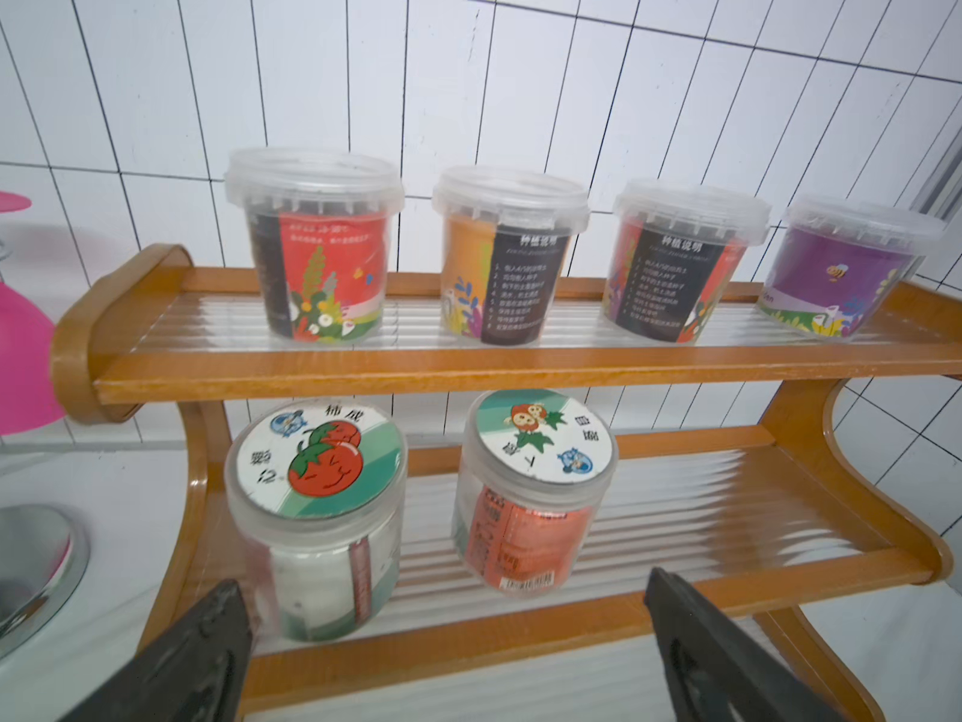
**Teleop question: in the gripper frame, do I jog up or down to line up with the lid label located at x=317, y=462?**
Down

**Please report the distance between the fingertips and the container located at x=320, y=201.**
About 0.118m

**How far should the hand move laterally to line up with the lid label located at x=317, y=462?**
Left by 0.056m

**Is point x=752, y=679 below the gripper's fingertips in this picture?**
Yes

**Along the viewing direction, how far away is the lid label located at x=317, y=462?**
About 0.186m

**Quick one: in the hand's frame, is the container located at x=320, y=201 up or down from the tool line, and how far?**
Up by 0.071m

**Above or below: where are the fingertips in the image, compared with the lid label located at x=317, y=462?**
Below

